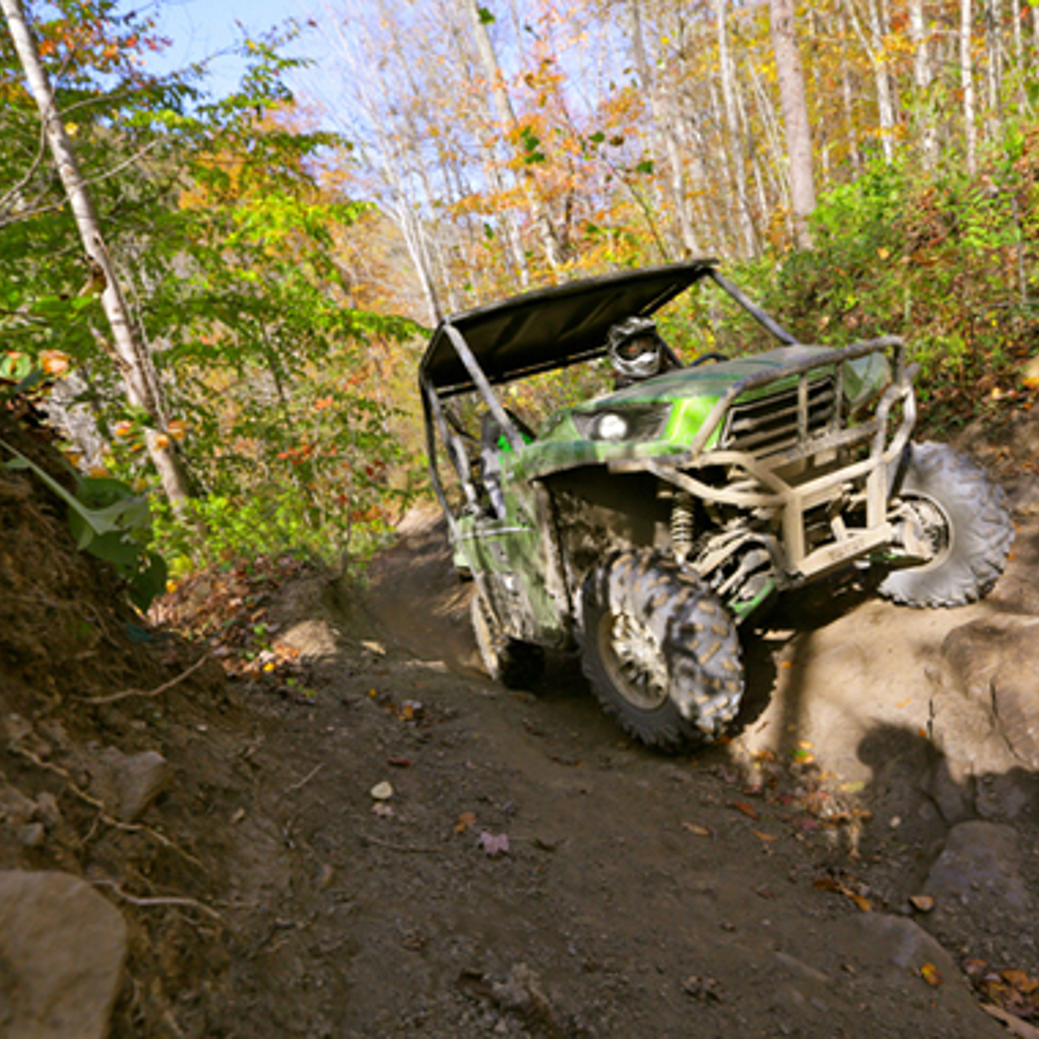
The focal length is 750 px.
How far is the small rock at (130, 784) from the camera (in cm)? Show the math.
Edges: (90, 779), (170, 778)
Actual size ≈ 19.5 cm
Size in the image = √((170 - 90)² + (779 - 778)²) = 80 px
Depth = focal length × actual size / size in the image = 750 × 19.5 / 80 = 182.8 cm
